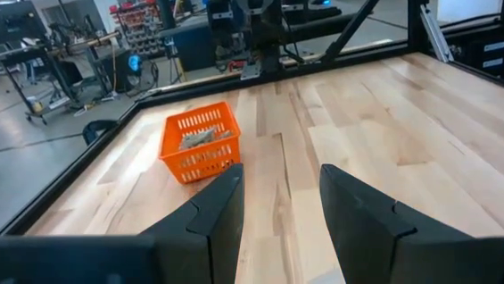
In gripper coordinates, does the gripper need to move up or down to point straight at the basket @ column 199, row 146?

You'd move down.

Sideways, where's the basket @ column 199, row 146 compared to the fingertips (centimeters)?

8.7 centimeters to the left.

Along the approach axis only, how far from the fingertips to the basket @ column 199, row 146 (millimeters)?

Around 252 millimeters forward.

